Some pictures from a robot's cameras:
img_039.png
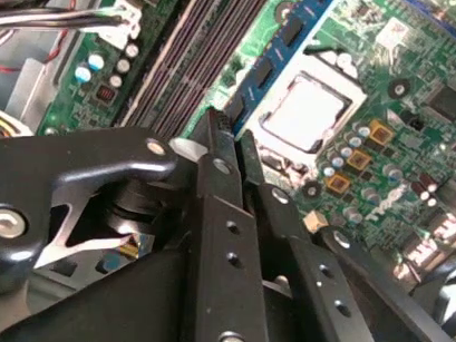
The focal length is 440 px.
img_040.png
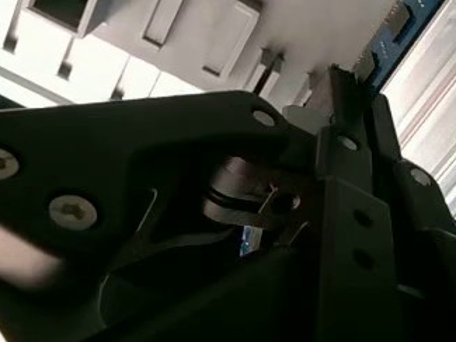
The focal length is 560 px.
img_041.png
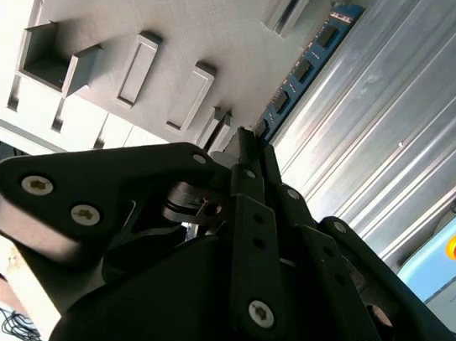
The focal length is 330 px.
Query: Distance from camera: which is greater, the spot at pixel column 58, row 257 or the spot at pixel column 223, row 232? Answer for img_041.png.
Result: spot at pixel column 223, row 232
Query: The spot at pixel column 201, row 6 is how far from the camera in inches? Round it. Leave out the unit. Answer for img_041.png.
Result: 10
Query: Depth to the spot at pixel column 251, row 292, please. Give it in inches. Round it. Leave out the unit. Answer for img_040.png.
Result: 3
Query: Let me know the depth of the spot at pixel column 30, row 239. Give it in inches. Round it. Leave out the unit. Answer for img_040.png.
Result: 3
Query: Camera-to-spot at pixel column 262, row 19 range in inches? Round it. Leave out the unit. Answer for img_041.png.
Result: 10
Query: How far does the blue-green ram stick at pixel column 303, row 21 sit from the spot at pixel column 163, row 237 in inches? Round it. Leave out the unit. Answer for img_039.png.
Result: 4
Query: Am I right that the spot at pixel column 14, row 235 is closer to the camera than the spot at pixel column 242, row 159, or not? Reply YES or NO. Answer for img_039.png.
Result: YES
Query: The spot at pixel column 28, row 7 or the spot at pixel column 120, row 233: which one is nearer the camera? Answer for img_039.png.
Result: spot at pixel column 120, row 233
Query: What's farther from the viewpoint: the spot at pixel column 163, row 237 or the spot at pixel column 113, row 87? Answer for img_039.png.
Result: spot at pixel column 113, row 87
